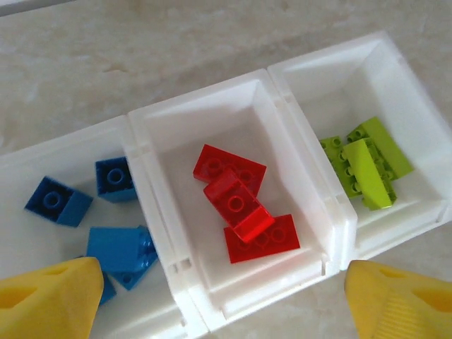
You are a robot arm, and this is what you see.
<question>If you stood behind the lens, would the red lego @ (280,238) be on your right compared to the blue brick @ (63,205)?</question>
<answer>Yes.</answer>
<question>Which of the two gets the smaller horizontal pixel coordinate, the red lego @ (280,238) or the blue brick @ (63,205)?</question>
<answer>The blue brick.</answer>
